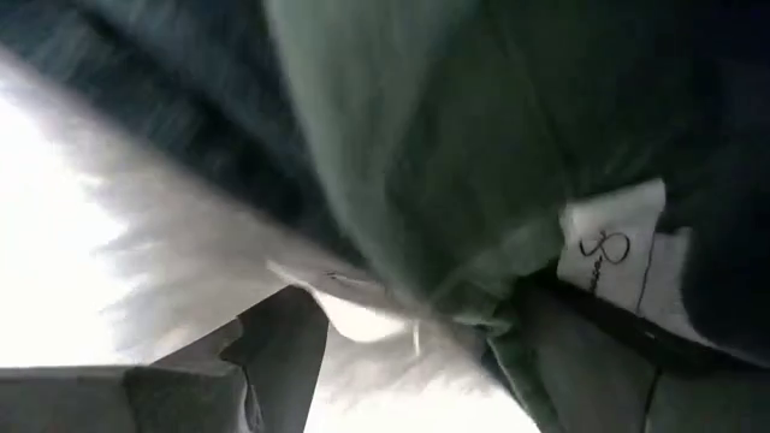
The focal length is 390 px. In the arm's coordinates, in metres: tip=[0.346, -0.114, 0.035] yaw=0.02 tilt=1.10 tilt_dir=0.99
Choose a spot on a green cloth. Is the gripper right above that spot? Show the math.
Green cloth: at (490, 108)
Going straight down, the gripper lands at: (424, 288)
Gap right in the image ≈ -0.018 m, after correcting for the viewing angle (in raw pixels, the point is right of the landing spot)
Gap up in the image ≈ 0.031 m
Image right, in the arm's axes = (cos(yaw), sin(yaw)) = (cos(0.02), sin(0.02)) = (1.000, 0.020)
Image up, in the arm's axes = (-sin(yaw), cos(yaw)) = (-0.020, 1.000)
Move = gap right × image right + gap up × image up = -0.018 × (1.000, 0.020) + 0.031 × (-0.020, 1.000) = (-0.019, 0.031) m
Target = tip + move = (0.346, -0.114) + (-0.019, 0.031) = (0.327, -0.083) m
Distance to move = √((-0.019)² + 0.031²) = 0.036 m
Lined up (within 0.02 m)? 0.036 ≥ 0.02, so no
